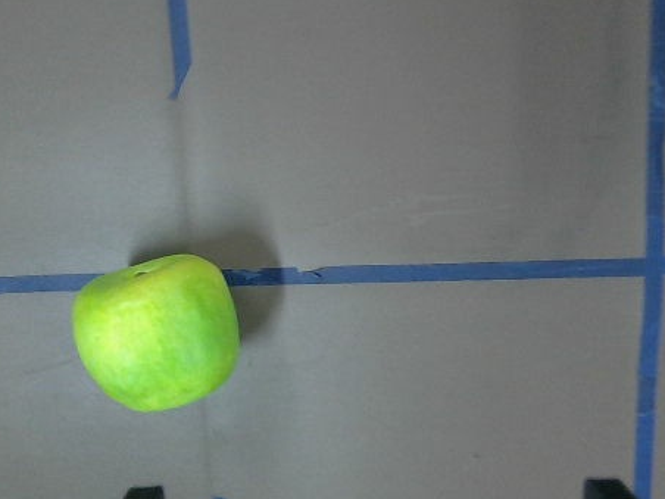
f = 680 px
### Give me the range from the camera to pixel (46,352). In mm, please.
about 400 millimetres

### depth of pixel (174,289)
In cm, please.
about 32.6 centimetres

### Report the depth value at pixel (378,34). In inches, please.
about 13.8 inches

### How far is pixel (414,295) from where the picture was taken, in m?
about 0.377 metres

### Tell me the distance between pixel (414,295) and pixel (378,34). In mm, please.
about 139 millimetres

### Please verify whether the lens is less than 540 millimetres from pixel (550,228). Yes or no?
yes

